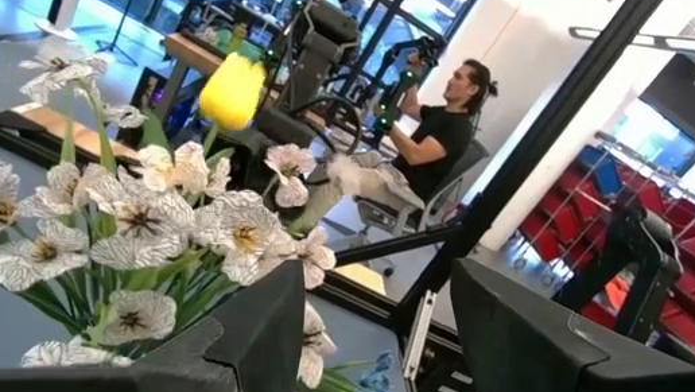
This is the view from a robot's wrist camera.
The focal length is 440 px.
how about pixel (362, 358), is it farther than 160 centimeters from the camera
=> No
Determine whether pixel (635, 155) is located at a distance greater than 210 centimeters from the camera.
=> Yes
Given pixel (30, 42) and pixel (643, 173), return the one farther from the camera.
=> Pixel (643, 173)
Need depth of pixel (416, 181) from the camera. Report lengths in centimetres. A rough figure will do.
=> 245 centimeters
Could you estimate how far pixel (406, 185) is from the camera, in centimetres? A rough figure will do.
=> 245 centimeters
